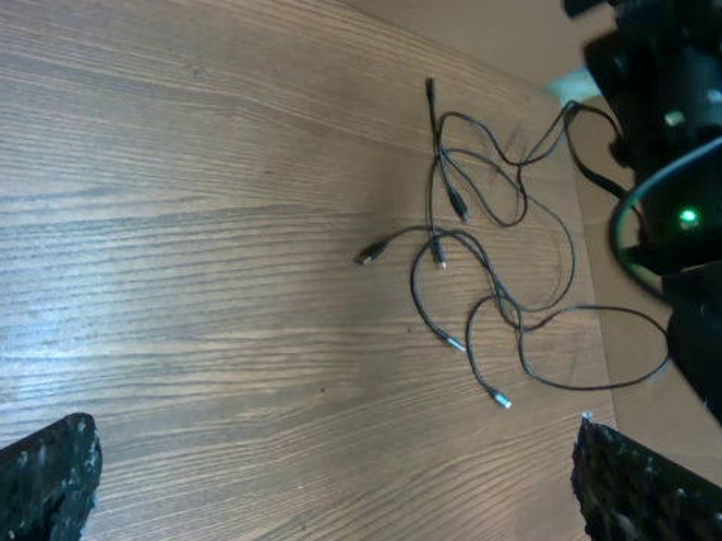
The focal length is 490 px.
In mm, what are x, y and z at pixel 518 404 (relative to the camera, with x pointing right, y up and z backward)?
(209, -180, -657)

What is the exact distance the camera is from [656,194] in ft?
0.87

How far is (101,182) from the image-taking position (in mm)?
370

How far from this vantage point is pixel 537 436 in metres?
0.67

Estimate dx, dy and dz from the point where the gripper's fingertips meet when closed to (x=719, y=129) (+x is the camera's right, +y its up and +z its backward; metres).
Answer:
(0.187, 0.106, -0.158)

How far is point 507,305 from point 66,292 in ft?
1.76

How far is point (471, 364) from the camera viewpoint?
61.1 cm

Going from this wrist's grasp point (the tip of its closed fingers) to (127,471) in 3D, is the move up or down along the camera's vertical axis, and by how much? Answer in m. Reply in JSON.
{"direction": "down", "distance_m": 0.112}

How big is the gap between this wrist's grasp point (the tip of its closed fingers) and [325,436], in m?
0.39

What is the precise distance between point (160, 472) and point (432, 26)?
597 millimetres

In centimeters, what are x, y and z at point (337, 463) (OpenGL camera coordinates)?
(-2.2, -18.3, -46.2)

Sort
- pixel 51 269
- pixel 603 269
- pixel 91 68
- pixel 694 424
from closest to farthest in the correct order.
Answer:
pixel 51 269 < pixel 91 68 < pixel 694 424 < pixel 603 269

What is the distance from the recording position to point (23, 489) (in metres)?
0.07

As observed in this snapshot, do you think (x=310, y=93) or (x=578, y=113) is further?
(x=578, y=113)

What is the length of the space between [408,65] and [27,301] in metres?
0.51

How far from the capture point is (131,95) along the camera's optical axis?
39.7 cm

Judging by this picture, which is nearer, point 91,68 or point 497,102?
point 91,68

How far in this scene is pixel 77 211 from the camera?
0.35 meters

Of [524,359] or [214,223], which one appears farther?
[524,359]

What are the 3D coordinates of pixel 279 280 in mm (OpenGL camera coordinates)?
(-77, -9, -456)

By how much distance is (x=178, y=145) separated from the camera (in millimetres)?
416

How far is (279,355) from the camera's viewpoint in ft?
1.45

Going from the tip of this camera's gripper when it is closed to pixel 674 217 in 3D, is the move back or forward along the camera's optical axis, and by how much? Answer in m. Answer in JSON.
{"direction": "forward", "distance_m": 0.162}

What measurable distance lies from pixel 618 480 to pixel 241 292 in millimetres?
378

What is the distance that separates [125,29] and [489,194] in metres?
0.49

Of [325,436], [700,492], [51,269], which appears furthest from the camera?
[325,436]

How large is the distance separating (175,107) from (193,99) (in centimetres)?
2.0
